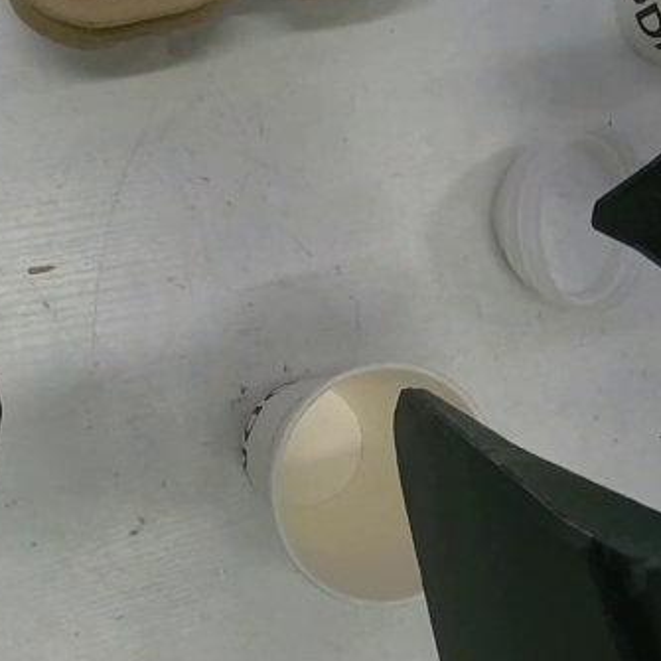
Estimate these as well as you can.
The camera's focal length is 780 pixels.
Query: Is the gap between the fingertips and the round whitish lid smaller than 10 cm?
Result: No.
